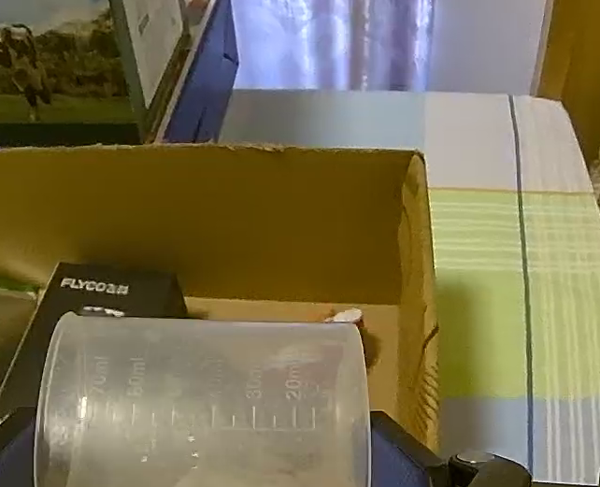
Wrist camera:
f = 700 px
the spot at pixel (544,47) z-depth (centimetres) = 55
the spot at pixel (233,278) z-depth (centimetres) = 43
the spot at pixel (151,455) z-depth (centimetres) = 12
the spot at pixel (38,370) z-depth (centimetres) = 36
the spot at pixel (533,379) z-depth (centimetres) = 40
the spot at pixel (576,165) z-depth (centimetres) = 52
